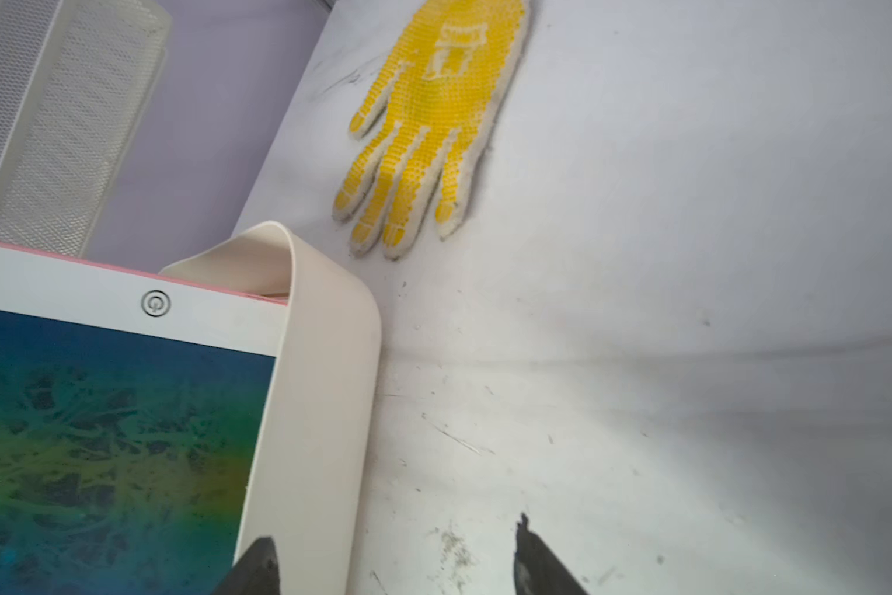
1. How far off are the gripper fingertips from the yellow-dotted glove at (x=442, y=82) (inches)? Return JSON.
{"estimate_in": 11}
